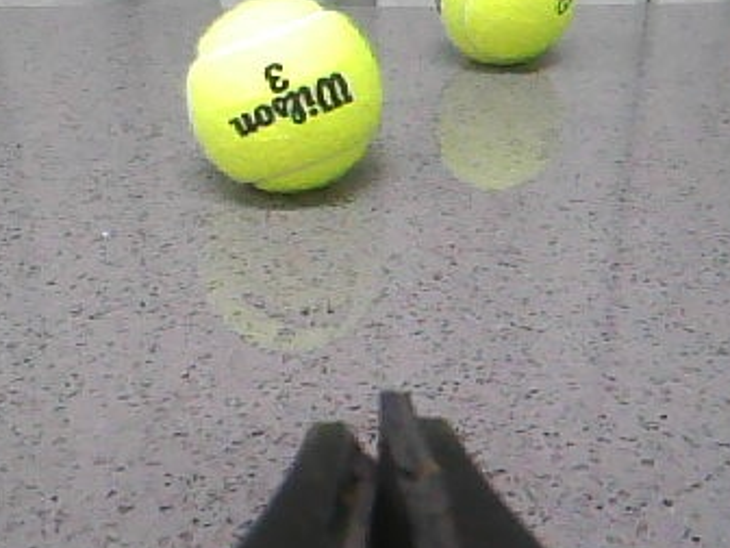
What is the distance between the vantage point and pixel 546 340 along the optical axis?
0.974ft

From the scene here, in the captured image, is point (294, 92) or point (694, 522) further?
point (294, 92)

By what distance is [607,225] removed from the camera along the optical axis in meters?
0.363

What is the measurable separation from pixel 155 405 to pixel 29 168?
0.182 meters

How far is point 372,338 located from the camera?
29.9 centimetres

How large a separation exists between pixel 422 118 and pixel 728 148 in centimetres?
12.8

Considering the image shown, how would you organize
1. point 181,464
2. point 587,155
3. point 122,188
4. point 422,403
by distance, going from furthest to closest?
1. point 587,155
2. point 122,188
3. point 422,403
4. point 181,464

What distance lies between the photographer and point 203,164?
1.376 ft

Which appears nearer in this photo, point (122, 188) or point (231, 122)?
point (231, 122)

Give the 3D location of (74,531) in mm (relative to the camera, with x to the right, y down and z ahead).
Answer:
(-62, 55, 230)

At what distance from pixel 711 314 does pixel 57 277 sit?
19.8cm

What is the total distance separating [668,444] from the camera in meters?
0.254

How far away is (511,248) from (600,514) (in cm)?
13.1

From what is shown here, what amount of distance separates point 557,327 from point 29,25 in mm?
432

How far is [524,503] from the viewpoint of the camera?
23.5 centimetres

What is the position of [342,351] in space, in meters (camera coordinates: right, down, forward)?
(-0.006, 0.021, 0.292)

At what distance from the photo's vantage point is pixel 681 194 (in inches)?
15.25

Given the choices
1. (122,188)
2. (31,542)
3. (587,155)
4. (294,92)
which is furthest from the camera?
(587,155)

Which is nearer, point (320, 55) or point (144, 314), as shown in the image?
point (144, 314)

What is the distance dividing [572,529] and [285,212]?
183mm

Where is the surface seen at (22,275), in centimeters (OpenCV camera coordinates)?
(-10.7, 0.0, 33.6)

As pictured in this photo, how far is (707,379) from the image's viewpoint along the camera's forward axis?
0.912ft

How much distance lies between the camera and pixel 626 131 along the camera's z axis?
44.7 cm
